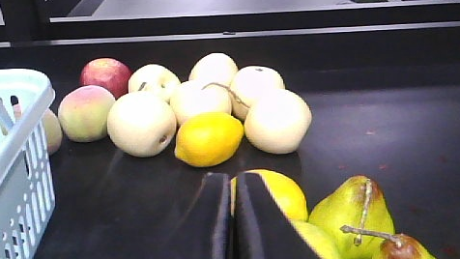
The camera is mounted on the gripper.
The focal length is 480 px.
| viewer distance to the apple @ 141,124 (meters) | 0.585 |
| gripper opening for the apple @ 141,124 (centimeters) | 8.4 |
